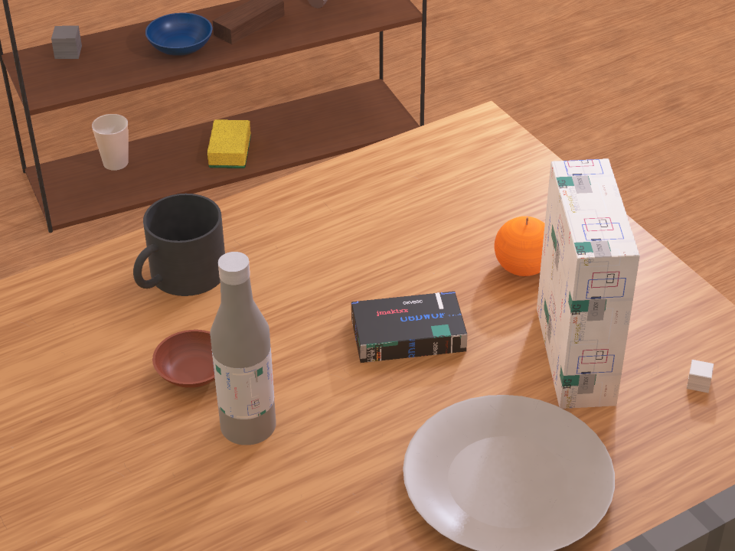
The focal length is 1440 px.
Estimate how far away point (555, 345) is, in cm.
156.5
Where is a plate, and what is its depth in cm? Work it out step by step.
Position in the image: (508, 474)
Edge pixels: (403, 472), (614, 472)
Span in pixels = 614 − 403 = 211 px
True span ≈ 21.5 cm
Distance from the camera = focal length × true span / span in pixels = 1440 × 21.5 / 211 = 146.7 cm
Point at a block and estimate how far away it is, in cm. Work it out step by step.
Position in the image: (700, 376)
Edge pixels: (697, 390), (703, 362)
Span in pixels = √((703 − 697)² + (390 − 362)²) = 29 px
True span ≈ 3.2 cm
Distance from the camera = focal length × true span / span in pixels = 1440 × 3.2 / 29 = 158.9 cm
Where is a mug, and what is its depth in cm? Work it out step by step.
Position in the image: (184, 257)
Edge pixels: (173, 294), (189, 193)
Span in pixels = √((189 − 173)² + (294 − 193)²) = 102 px
True span ≈ 12.3 cm
Distance from the camera = focal length × true span / span in pixels = 1440 × 12.3 / 102 = 173.6 cm
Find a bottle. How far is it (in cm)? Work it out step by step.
Position in the image: (242, 357)
Edge pixels: (212, 351), (270, 345)
Span in pixels = √((270 − 212)² + (351 − 345)²) = 58 px
True span ≈ 5.8 cm
Distance from the camera = focal length × true span / span in pixels = 1440 × 5.8 / 58 = 144.0 cm
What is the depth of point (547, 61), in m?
3.175
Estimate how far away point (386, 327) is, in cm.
161.8
